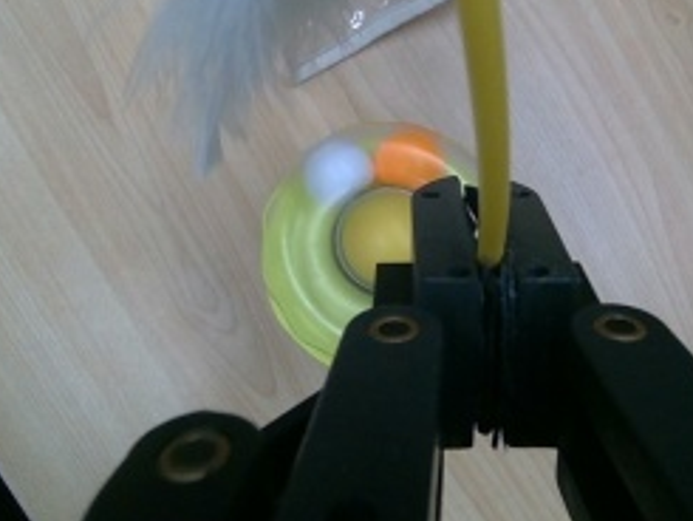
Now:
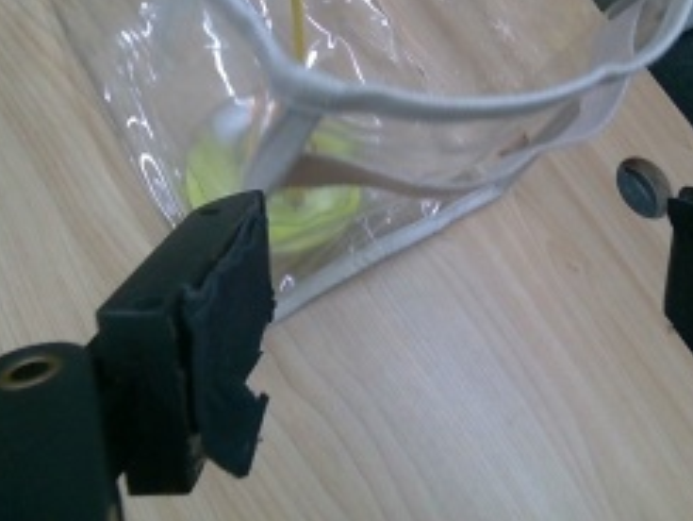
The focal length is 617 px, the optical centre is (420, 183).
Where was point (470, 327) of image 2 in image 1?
[549, 74]
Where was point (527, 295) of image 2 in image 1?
[615, 45]
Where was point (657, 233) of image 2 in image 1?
out of view
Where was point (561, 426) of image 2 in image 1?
[634, 179]
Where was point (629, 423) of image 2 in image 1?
out of view
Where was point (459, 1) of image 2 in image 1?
out of view
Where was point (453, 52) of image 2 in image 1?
out of view
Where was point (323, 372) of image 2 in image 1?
[393, 108]
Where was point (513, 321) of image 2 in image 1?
[596, 71]
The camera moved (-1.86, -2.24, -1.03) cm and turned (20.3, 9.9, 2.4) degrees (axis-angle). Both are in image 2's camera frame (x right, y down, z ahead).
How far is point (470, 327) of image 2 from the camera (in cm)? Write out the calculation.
Match in image 1: (549, 74)
Lens distortion: small
Corrected for the turn = (549, 74) rotated by (-20.3, -9.9, -2.4) degrees = (440, 292)
Shift in y = 292 - 327 = -35 px
Pixels from centre = 292 - 183 = 109 px
Depth = (focal length · move down - pixels from centre · move ahead) / shift = (617 · (-2.24) - 109 · (-1.03)) / (-35) = (-1382.08 - (-112.27)) / (-35) = -1269.81 / (-35) = 36.3 cm
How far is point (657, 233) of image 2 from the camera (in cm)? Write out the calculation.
Match in image 1: out of view, so can't triangulate
Estimated depth ≈ 44.0 cm
